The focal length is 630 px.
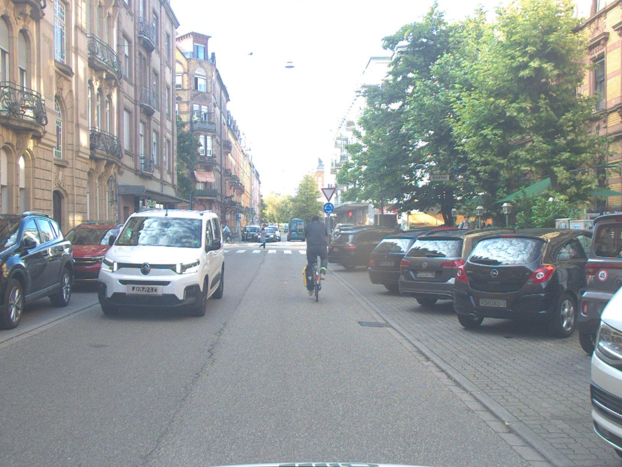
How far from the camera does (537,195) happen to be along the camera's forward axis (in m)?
20.5

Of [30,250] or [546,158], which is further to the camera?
[546,158]

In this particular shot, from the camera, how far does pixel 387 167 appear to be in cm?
3689

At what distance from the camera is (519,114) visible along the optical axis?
67.7ft

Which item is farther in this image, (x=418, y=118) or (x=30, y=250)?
(x=418, y=118)

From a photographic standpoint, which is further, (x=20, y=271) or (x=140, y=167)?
(x=140, y=167)

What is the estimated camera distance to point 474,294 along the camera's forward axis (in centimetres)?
929

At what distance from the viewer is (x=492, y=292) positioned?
30.3 feet

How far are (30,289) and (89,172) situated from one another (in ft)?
54.4

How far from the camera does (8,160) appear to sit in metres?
18.2

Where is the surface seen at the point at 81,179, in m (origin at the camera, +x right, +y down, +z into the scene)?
(-8.89, -2.00, 24.04)

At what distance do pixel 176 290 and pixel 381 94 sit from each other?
2534cm

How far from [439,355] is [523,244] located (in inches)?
128

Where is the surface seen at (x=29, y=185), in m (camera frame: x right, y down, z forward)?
(-8.86, -1.43, 19.52)

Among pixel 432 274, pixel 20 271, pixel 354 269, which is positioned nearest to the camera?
pixel 20 271

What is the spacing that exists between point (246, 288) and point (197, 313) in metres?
4.97

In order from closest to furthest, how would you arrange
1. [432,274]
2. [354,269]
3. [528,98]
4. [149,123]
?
[432,274], [528,98], [354,269], [149,123]

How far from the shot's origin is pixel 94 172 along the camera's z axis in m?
26.0

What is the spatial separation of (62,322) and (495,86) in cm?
1753

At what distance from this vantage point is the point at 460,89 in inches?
891

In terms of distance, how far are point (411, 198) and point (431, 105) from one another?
749 centimetres

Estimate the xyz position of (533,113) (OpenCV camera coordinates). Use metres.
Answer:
(7.21, -3.69, 20.53)

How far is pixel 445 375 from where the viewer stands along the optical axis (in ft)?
23.0
